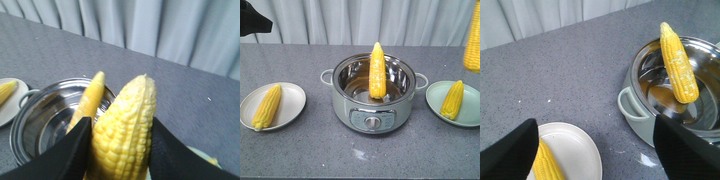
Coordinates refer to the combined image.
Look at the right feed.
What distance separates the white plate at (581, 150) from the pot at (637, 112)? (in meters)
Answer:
The straight-line distance between the white plate at (581, 150) and the pot at (637, 112) is 0.140 metres.
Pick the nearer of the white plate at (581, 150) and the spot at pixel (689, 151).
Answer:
In the depth comparison of the white plate at (581, 150) and the spot at pixel (689, 151), the closer one is the spot at pixel (689, 151).
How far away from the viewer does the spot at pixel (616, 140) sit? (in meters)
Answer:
The spot at pixel (616, 140) appears at a camera distance of 0.399 metres.
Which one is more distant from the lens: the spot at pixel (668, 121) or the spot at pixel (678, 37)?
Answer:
Comparing the spot at pixel (668, 121) with the spot at pixel (678, 37), the object at greater depth is the spot at pixel (678, 37).
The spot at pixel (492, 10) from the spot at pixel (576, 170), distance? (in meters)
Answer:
The real-world distance between the spot at pixel (492, 10) and the spot at pixel (576, 170) is approximately 0.443 metres.
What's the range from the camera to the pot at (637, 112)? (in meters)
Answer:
The pot at (637, 112) sits 0.348 metres from the camera.
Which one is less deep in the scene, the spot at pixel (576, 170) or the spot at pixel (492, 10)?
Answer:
Between the spot at pixel (576, 170) and the spot at pixel (492, 10), the one closer to the camera is the spot at pixel (576, 170).
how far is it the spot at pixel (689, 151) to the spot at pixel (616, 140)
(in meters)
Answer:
The straight-line distance between the spot at pixel (689, 151) and the spot at pixel (616, 140) is 0.333 metres.
